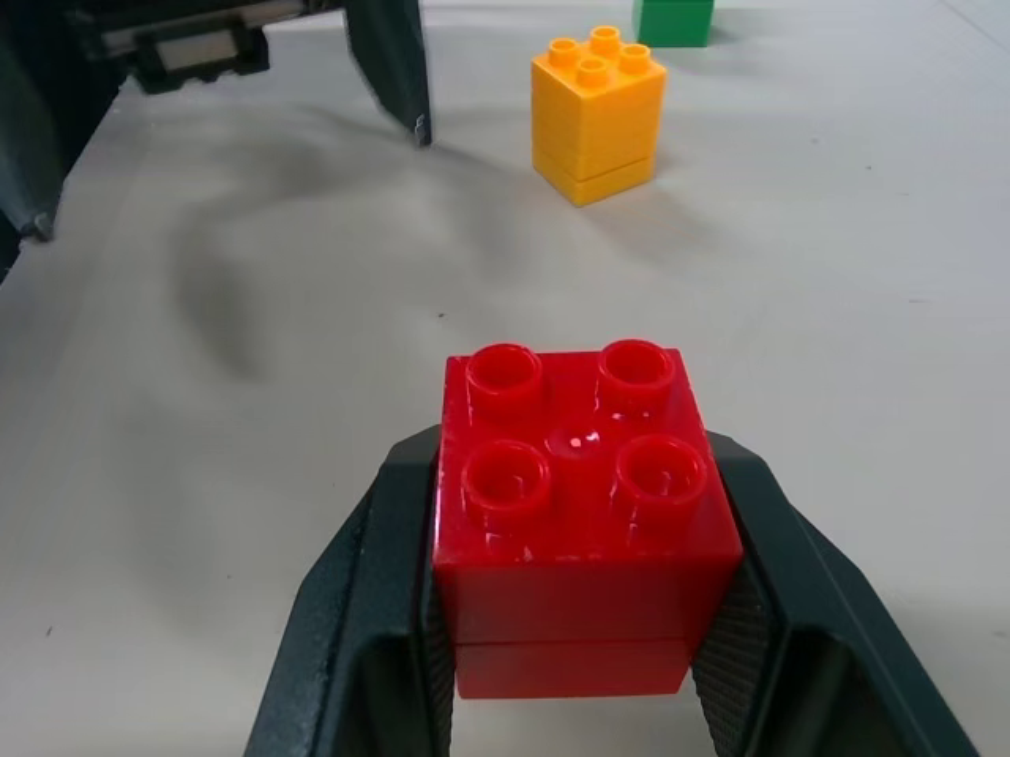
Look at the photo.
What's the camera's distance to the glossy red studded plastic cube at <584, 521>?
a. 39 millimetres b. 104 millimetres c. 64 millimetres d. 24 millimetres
c. 64 millimetres
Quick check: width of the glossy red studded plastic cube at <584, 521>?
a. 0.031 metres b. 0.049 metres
a. 0.031 metres
